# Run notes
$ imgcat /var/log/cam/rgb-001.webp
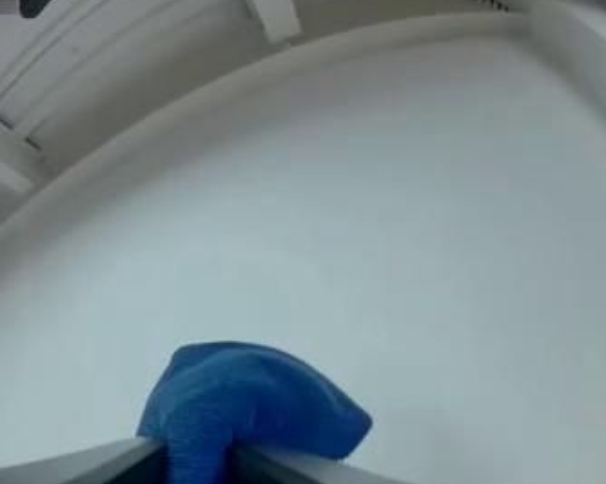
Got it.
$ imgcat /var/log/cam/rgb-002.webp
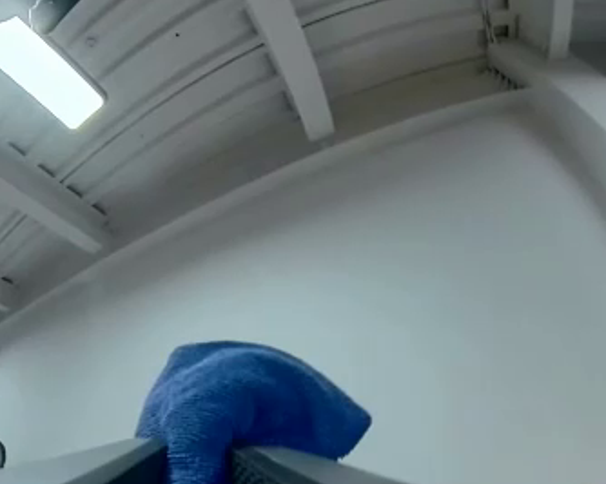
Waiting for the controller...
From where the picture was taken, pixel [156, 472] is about 2.6 inches away.
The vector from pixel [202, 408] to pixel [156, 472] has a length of 1.2 inches.
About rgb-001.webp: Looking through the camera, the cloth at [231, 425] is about 3.4 inches away.
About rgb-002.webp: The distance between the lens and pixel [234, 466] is 3.0 inches.
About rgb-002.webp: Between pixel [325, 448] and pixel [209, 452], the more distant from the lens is pixel [325, 448].
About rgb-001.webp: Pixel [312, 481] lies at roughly 2.3 inches from the camera.
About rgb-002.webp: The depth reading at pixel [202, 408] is 3.3 inches.
